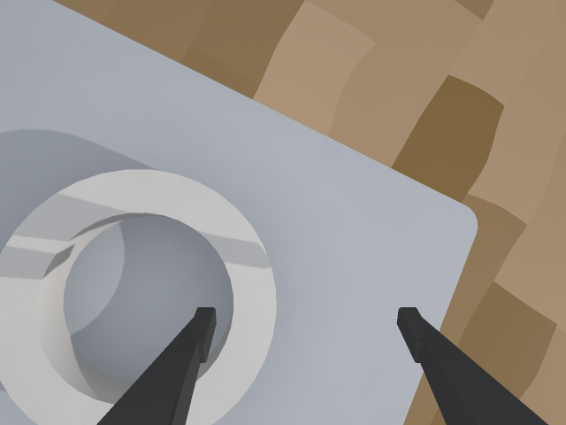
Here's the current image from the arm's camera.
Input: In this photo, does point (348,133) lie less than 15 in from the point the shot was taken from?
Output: yes
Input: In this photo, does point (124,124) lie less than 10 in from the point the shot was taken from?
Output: yes
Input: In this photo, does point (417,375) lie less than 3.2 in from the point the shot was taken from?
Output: no
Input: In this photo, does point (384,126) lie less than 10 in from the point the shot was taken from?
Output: yes
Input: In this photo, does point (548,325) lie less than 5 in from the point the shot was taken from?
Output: no
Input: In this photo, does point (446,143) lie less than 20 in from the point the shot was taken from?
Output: yes
